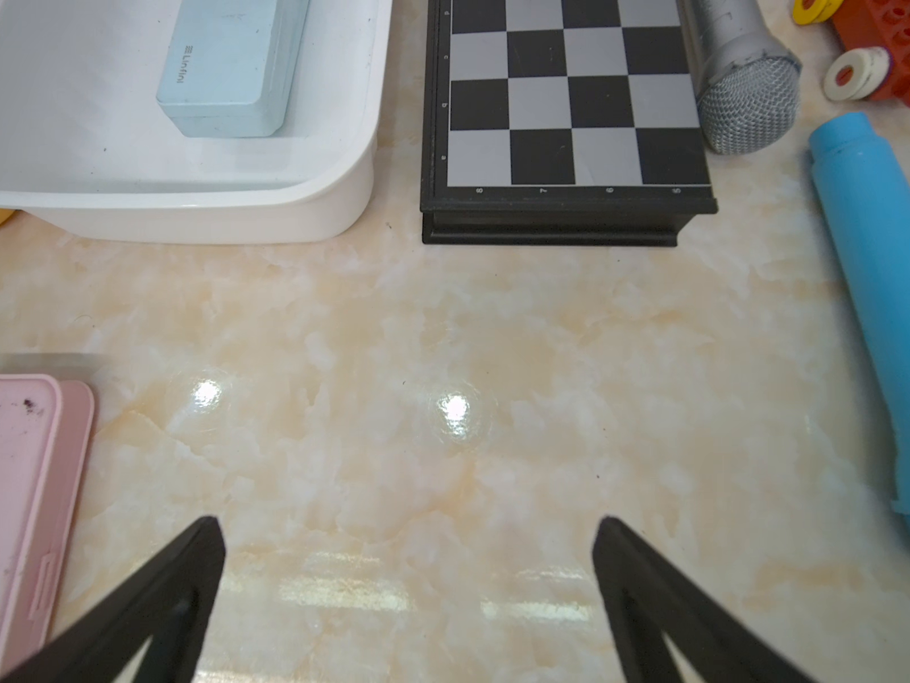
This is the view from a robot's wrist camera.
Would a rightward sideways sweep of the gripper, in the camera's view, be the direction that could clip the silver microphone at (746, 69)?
yes
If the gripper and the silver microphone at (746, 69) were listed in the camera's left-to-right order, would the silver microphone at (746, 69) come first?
no
